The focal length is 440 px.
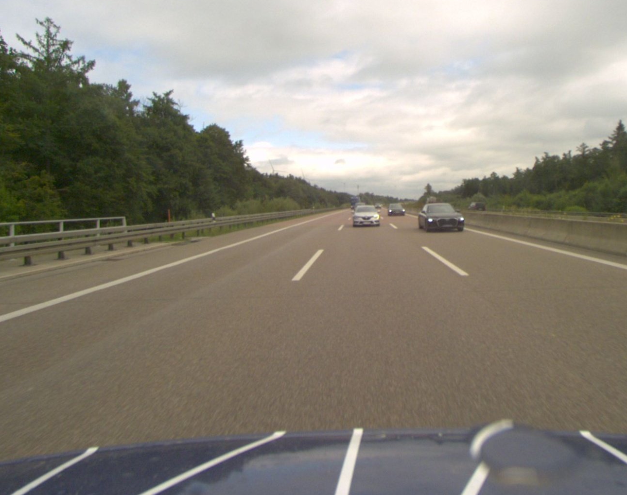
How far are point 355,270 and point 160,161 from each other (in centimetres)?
6502

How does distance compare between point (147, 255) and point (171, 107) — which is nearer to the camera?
point (147, 255)

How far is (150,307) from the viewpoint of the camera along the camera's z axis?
26.6ft

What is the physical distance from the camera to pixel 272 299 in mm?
8096

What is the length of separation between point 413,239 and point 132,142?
5233 cm

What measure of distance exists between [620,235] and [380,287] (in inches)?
287

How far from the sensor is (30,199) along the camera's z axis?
43917 millimetres

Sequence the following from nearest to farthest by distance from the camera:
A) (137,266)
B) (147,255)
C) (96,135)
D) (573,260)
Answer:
1. (573,260)
2. (137,266)
3. (147,255)
4. (96,135)

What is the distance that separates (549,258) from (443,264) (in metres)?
3.11

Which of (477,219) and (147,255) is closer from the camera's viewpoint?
(147,255)

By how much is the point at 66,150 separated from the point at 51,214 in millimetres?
13449

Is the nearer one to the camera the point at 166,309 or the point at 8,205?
the point at 166,309

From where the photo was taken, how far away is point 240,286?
972 cm

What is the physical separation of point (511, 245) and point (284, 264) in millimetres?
8255

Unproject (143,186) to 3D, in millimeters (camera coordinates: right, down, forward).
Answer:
(-21704, -8214, 59979)

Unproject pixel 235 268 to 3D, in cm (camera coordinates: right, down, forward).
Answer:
(-203, 53, 1249)

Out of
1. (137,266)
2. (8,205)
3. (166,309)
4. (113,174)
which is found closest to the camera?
(166,309)

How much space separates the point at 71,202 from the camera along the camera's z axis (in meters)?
53.2

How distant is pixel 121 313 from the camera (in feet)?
25.4

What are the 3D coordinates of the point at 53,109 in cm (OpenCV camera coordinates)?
(-3108, -1697, 5608)

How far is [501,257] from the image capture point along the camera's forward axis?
12.2 m

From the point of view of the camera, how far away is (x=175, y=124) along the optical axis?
7248cm

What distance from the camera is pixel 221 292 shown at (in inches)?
357
